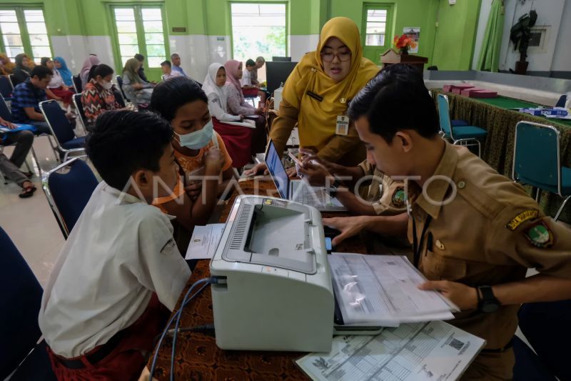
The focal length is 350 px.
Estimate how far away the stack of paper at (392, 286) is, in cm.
76.5
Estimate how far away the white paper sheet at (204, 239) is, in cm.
110.2
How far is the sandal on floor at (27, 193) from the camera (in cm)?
344.1
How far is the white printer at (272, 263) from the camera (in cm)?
64.3
